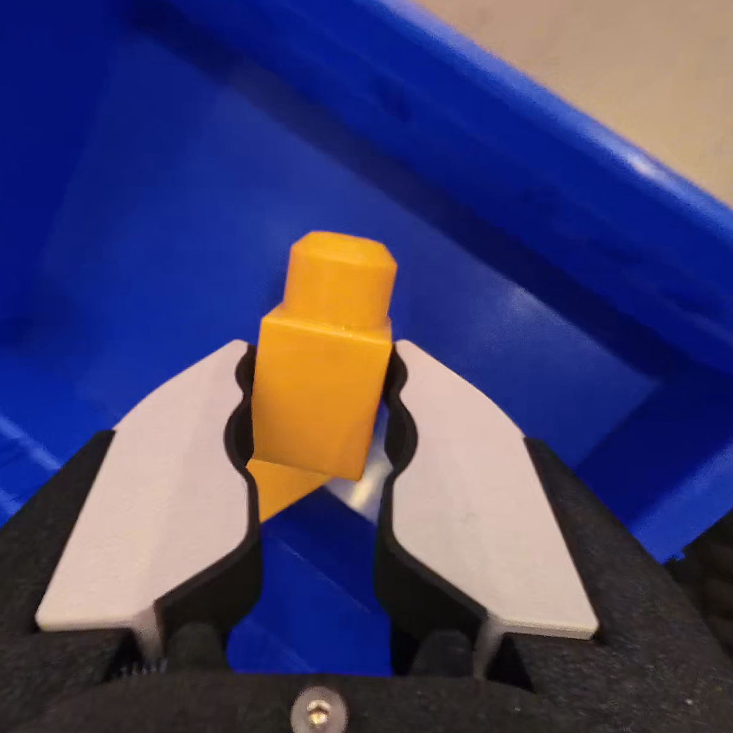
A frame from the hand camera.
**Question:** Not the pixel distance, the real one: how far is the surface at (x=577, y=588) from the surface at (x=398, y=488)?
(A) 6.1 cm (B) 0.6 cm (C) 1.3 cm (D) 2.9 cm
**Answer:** D

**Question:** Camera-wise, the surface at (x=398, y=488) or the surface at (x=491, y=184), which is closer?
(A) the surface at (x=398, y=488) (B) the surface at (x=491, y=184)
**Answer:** A

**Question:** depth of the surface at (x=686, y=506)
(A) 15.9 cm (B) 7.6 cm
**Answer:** A

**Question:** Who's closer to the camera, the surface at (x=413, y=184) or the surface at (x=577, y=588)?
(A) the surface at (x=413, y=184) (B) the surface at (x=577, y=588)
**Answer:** B

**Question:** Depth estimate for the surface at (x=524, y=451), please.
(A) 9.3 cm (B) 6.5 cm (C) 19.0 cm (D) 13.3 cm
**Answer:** A

